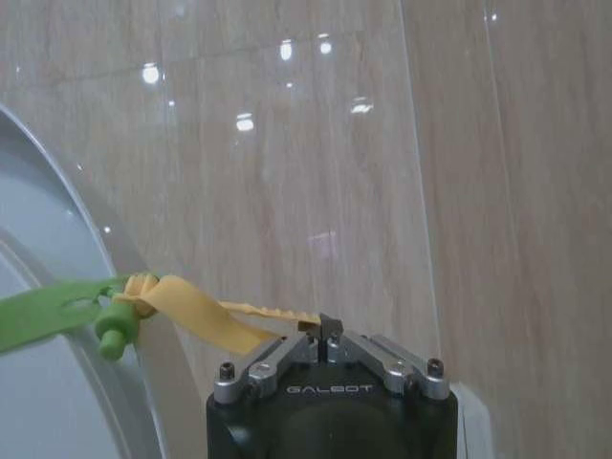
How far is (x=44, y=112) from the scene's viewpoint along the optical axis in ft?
2.100

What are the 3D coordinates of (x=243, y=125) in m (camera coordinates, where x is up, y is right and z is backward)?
(0.165, -0.133, -0.621)

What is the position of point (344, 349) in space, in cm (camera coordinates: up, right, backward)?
(-4.5, 1.8, -16.4)

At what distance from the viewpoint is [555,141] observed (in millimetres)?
292

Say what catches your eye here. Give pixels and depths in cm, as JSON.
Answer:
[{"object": "strap", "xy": [190, 310], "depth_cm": 17.2}]

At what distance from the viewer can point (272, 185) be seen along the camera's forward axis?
0.616 meters

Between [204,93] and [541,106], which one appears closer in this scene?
[541,106]

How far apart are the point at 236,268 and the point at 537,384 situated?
482 millimetres

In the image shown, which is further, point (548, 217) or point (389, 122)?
point (389, 122)

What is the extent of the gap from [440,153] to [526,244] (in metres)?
0.218

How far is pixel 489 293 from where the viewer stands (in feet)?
1.363

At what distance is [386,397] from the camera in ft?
0.418

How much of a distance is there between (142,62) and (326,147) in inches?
15.79

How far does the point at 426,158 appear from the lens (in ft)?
1.895

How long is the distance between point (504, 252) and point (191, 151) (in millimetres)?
550

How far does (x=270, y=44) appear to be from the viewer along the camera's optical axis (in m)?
0.628

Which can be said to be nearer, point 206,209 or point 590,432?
point 590,432

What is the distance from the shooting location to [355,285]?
1.986 ft
